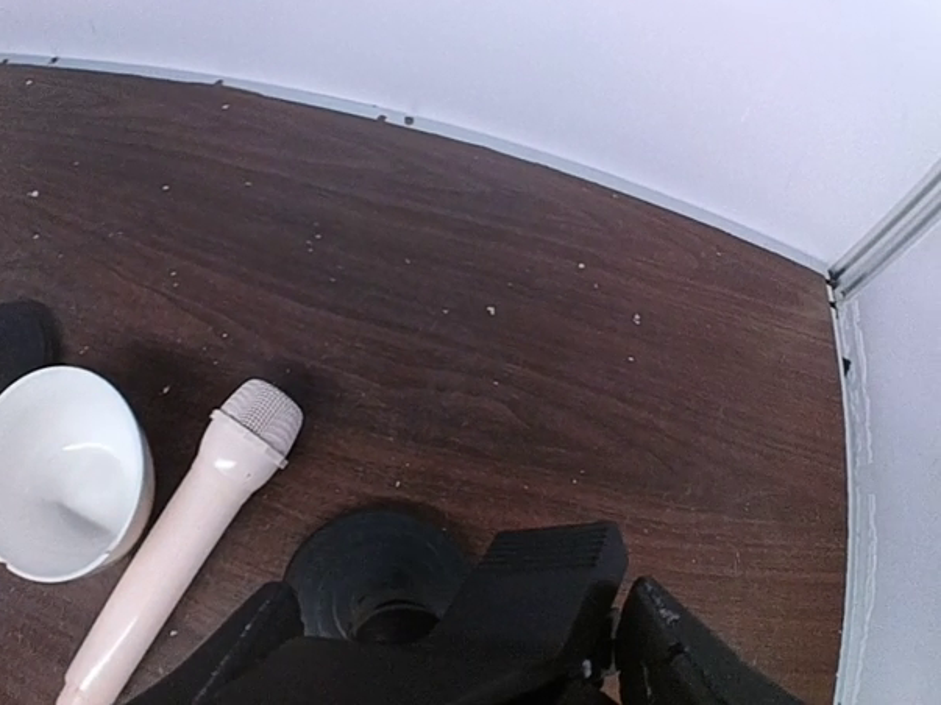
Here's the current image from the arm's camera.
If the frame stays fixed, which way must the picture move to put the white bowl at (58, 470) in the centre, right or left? right
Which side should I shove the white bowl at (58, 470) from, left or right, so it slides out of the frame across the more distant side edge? left
